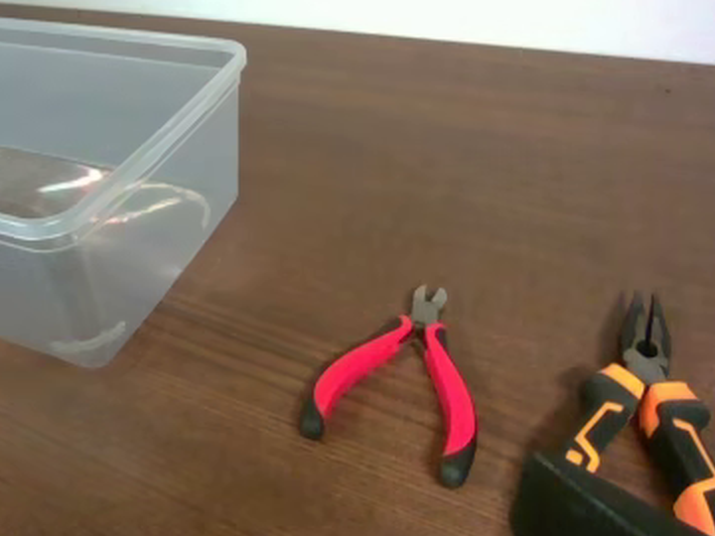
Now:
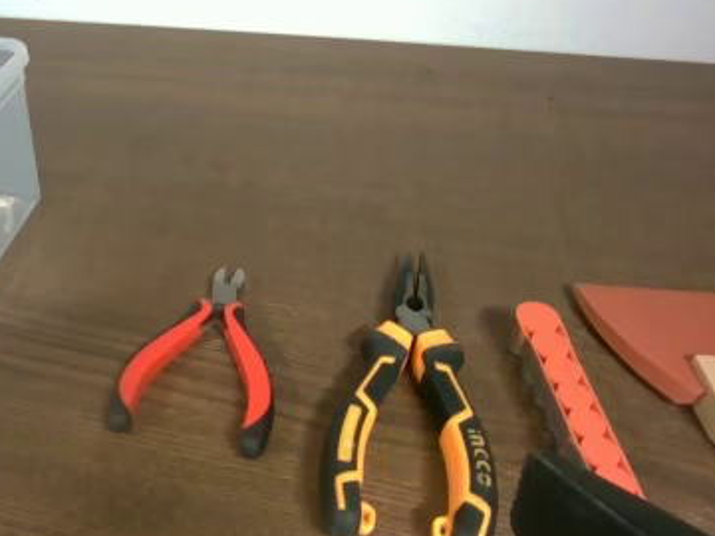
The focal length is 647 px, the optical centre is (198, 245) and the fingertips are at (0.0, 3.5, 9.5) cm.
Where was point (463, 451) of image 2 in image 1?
[710, 525]
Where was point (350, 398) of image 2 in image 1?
[568, 442]
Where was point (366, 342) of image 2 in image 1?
[587, 384]
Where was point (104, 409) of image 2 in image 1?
[295, 414]
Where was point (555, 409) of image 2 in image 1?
out of view
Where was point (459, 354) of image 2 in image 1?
[704, 413]
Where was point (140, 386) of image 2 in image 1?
[334, 395]
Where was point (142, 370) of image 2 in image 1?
[337, 380]
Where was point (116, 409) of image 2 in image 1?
[309, 416]
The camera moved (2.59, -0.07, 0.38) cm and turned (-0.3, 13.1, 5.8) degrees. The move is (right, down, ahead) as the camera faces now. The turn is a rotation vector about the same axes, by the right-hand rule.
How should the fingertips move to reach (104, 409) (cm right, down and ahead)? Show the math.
Match in image 1: (295, 414)
Lens distortion: small
Without the rotation = (295, 414) rotated by (0.3, -13.1, -5.8) degrees = (163, 405)
Shift in x = 163 − 104 = 59 px
Pixels from centre = 163 − 198 = -35 px
Depth = (focal length × move right − pixels from centre × move ahead) / shift = (647 × 2.59 − (-35) × 0.38) / 59 = (1675.73 − (-13.3)) / 59 = 1689.03 / 59 = 28.6 cm
Right of the camera = (x − centre x) × depth / focal length = (104 − 198) × 28.6 / 647 = -4.2 cm
Down from the camera = (y − centre y) × depth / focal length = (409 − 245) × 28.6 / 647 = 7.2 cm
Offset = (right, down, depth) − fingertips = (-4.2, 7.2, 28.6) − (0.0, 3.5, 9.5) = (-4.2, 3.7, 19.1) cm
If I closed now, would that point be between the fingertips? no
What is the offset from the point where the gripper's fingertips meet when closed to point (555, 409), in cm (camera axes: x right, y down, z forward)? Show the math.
Match in image 1: out of view, so can't triangulate
Depth by eye ≈ 25.9 cm
Right of the camera = (x − centre x) × depth / focal length = (555 − 198) × 25.9 / 647 = 14.3 cm
Down from the camera = (y − centre y) × depth / focal length = (409 − 245) × 25.9 / 647 = 6.6 cm
Offset = (right, down, depth) − fingertips = (14.3, 6.6, 25.9) − (0.0, 3.5, 9.5) = (14.3, 3.1, 16.4) cm
If I closed now, would that point be between the fingertips? no
